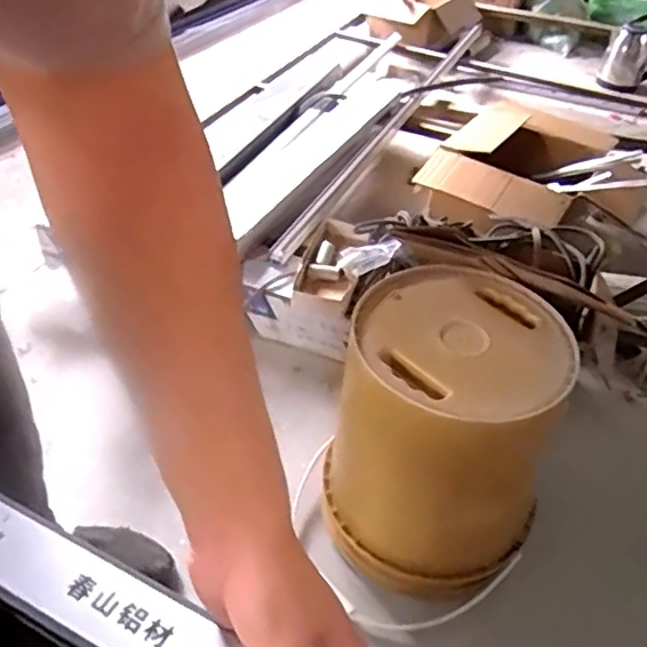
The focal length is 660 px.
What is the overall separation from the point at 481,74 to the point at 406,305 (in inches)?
64.27

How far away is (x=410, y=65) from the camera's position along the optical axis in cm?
219.5

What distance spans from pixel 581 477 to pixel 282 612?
1059mm

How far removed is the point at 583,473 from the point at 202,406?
109.9 centimetres

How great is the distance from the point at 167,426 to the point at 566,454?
1.098 metres

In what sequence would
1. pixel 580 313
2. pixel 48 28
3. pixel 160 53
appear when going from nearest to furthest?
pixel 48 28 < pixel 160 53 < pixel 580 313

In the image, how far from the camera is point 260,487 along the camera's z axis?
32.4 cm

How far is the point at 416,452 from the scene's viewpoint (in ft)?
2.419

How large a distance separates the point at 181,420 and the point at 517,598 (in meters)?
1.119

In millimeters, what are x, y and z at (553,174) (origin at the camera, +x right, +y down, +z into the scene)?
(543, -352, 1504)

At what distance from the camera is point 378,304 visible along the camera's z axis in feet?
2.683

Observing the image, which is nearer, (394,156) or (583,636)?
(583,636)

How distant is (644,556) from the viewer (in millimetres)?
1153

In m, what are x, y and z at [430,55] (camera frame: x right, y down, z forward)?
(0.362, -0.904, 2.161)

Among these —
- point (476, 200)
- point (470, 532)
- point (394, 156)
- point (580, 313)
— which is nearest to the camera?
point (470, 532)

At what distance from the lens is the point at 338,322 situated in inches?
45.27

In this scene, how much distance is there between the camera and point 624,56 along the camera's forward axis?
7.339 ft

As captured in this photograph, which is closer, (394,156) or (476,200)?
(476,200)

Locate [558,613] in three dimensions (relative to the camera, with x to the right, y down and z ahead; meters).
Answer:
(0.435, 0.533, 1.206)

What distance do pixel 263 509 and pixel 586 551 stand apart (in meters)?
1.077

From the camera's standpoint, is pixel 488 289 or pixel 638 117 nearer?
pixel 488 289

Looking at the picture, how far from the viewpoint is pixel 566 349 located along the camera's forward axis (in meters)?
0.772

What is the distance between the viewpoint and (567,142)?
151.3 cm
